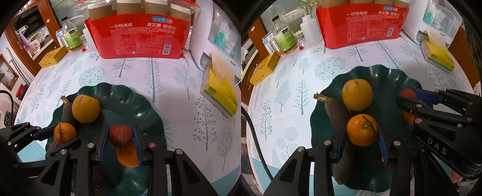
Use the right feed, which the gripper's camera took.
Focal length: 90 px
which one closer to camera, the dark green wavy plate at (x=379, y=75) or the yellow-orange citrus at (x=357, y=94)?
The yellow-orange citrus
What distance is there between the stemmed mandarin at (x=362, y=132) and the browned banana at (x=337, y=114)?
Approx. 0.060 meters
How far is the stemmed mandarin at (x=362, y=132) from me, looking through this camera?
Approx. 0.095 meters
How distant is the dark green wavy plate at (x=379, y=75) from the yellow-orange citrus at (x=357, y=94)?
Approx. 0.083 meters
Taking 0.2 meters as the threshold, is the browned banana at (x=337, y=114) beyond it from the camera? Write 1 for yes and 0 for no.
0
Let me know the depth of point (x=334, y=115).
Approx. 0.139 meters
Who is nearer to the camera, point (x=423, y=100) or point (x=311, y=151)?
Point (x=311, y=151)
